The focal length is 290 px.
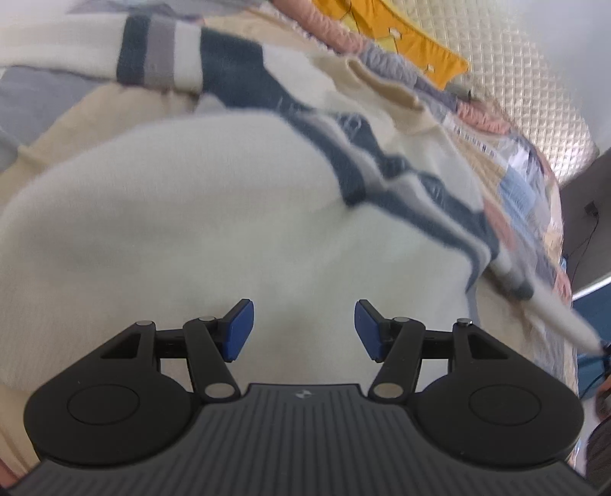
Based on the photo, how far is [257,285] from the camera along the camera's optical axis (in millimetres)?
210

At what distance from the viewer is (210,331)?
0.098 meters

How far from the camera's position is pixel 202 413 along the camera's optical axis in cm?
5.0

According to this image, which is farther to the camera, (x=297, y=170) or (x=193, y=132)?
(x=297, y=170)

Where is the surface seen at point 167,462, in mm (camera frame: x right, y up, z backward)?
(-25, -40, -35)

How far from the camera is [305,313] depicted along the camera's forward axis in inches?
8.53

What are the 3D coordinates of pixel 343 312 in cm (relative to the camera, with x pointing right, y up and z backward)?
(3.2, -6.0, -23.1)

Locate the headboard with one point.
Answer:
[535,95]

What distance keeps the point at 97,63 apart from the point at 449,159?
54.0 cm

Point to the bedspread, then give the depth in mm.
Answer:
(535, 214), 683 mm

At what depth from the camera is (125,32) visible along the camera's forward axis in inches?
8.16

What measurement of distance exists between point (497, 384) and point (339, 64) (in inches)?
18.90

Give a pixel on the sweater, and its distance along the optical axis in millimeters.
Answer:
(191,229), 192 millimeters

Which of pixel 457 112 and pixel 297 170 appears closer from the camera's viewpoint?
pixel 297 170

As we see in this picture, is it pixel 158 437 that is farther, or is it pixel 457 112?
pixel 457 112

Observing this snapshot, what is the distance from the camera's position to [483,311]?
13.70 inches

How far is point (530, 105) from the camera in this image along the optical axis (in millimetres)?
830

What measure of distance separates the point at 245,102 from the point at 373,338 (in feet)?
0.891

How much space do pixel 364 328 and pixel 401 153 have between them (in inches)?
14.34

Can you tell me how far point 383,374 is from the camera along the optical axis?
6.6 centimetres
